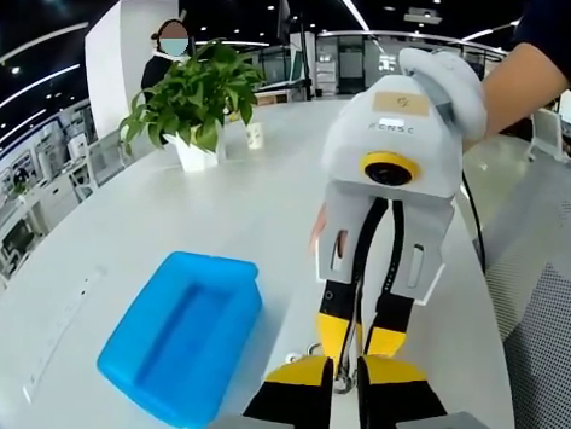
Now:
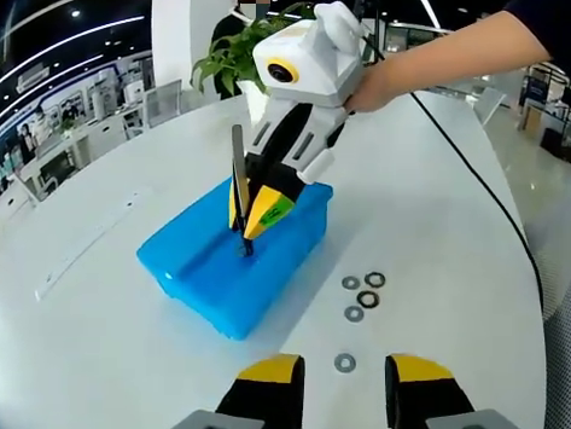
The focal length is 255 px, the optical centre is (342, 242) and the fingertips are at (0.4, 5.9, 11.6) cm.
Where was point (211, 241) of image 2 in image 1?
[161, 332]
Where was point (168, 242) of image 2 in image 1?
[123, 344]
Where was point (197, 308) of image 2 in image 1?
[157, 412]
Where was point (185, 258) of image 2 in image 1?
[140, 358]
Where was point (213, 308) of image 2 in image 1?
[172, 408]
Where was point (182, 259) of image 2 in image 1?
[138, 360]
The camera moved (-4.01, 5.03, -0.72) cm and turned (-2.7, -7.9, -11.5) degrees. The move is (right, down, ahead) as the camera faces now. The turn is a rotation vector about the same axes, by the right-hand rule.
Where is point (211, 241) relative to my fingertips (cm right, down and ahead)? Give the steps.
Same point in image 1: (161, 332)
Lens distortion: too large to triangulate
Depth ≈ 25.5 cm
Right of the camera ≈ -14.4 cm
Down from the camera ≈ -0.1 cm
From the fingertips = (right, down, depth) - fingertips = (-14.4, -0.1, 25.5) - (0.4, 5.9, 11.6) = (-14.8, -6.0, 13.9) cm
If I closed now, would that point be between the fingertips? no
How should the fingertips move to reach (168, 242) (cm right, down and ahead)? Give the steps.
Same point in image 1: (123, 344)
Lens distortion: too large to triangulate
Depth ≈ 20.3 cm
Right of the camera ≈ -16.7 cm
Down from the camera ≈ 0.0 cm
From the fingertips = (right, down, depth) - fingertips = (-16.7, 0.0, 20.3) - (0.4, 5.9, 11.6) = (-17.1, -5.9, 8.7) cm
If I closed now, would that point be between the fingertips? no
